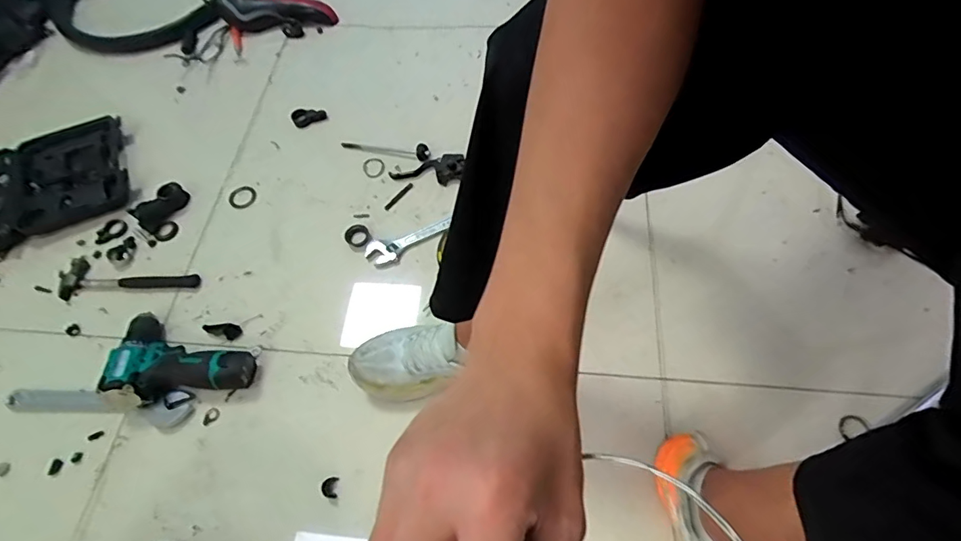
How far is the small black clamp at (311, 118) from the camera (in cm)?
99.8
